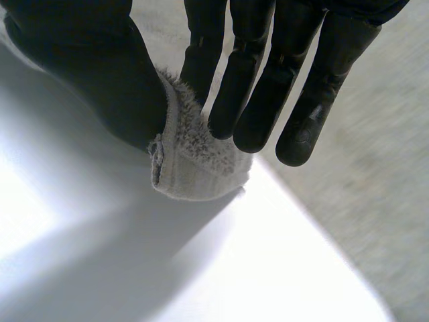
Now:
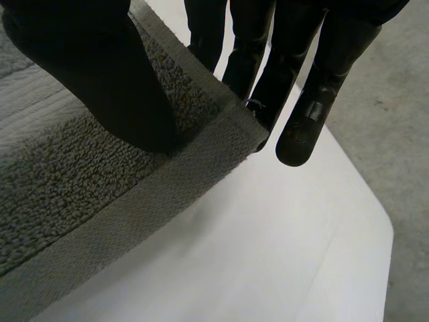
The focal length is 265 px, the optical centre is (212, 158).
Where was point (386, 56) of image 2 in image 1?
[349, 140]
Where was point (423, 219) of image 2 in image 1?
[422, 305]
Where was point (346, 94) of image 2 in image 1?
[318, 176]
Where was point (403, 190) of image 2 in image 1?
[392, 273]
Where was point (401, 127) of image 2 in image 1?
[376, 206]
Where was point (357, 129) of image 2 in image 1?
[334, 210]
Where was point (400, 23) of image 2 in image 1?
[356, 112]
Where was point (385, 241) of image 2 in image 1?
out of view
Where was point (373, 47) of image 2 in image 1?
[336, 132]
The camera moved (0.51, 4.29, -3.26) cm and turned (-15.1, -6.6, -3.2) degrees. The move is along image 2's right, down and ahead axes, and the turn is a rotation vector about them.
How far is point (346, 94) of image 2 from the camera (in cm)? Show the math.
Same point in image 1: (318, 176)
Lens distortion: small
Corrected for the turn = (318, 176) rotated by (15.1, 6.6, 3.2) degrees = (358, 112)
Parallax in y = 112 − 94 = 18 px
Pixels from centre = 112 − 158 = -46 px
Depth = (focal length × move down − pixels from centre × move ahead) ÷ parallax = (265 × 4.29 − (-46) × (-3.26)) ÷ 18 = (1136.85 − 149.96) ÷ 18 = 986.89 ÷ 18 = 54.8 cm
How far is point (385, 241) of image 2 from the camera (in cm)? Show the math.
Same point in image 1: out of view, so can't triangulate
Estimated depth ≈ 51.8 cm
